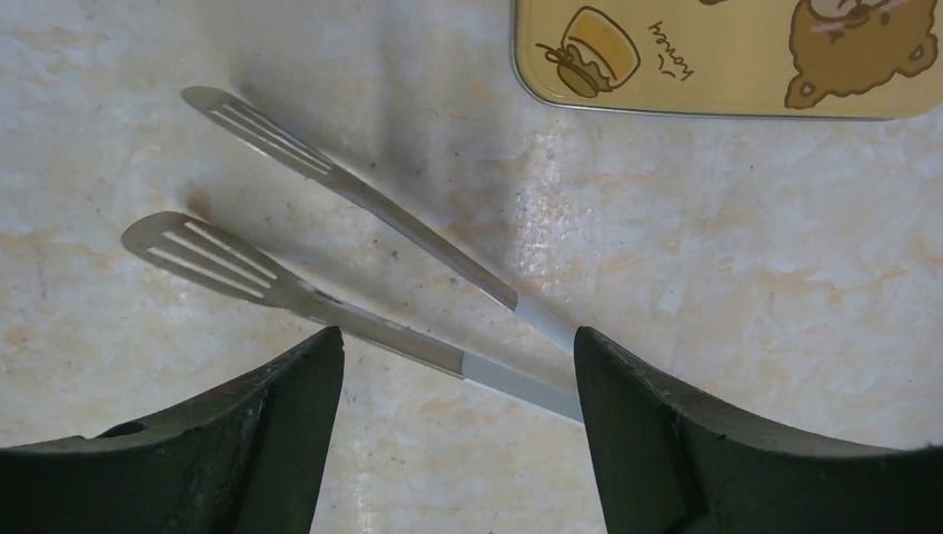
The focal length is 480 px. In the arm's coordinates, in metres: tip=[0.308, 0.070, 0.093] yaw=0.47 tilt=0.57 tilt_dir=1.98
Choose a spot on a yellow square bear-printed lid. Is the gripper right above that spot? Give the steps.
Yellow square bear-printed lid: pixel (803, 58)
Spot straight below the gripper: (455, 264)
Gap right in the image: about 0.140 m
Gap up in the image: about 0.089 m
Image right, in the arm's axes = (cos(yaw), sin(yaw)) = (cos(0.47), sin(0.47)) = (0.892, 0.453)
Image up, in the arm's axes = (-sin(yaw), cos(yaw)) = (-0.453, 0.892)
Move = gap right * image right + gap up * image up = 0.140 * (0.892, 0.453) + 0.089 * (-0.453, 0.892) = (0.085, 0.143) m
Target = tip + move = (0.308, 0.070) + (0.085, 0.143) = (0.393, 0.213) m
Distance to move = sqrt(0.085^2 + 0.143^2) = 0.166 m
Lined up (within 0.02 m)? 0.166 >= 0.02, so no
